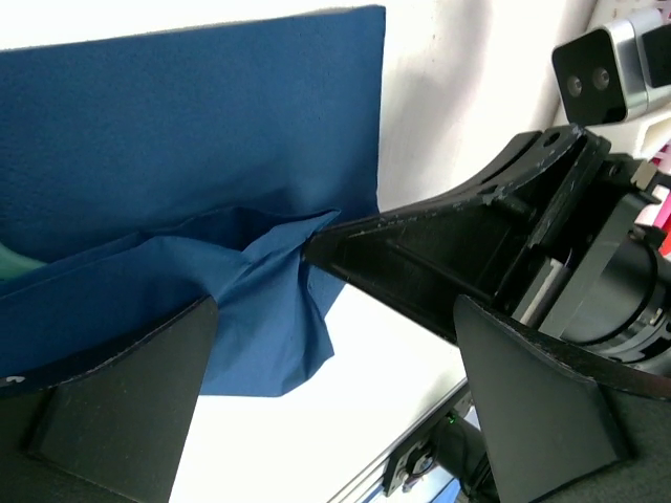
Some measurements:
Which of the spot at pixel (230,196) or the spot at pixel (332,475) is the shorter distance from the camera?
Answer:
The spot at pixel (230,196)
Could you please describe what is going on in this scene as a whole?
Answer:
A dark blue piece of cloth or napkin lies on a white surface, with part of it folded and bunched up. A black robotic gripper reaching in from the right is pinching its edge. The dark fingers of the gripper carrying the camera show at the lower left and lower right.
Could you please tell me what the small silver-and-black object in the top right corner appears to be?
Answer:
A small camera-like device
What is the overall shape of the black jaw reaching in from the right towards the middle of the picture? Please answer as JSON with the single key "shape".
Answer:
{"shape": "tapered wedge"}
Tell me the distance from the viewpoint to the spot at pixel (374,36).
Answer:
17.4 cm
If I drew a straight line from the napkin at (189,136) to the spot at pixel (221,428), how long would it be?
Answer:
14.8 cm
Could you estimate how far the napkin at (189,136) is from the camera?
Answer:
13.3 cm
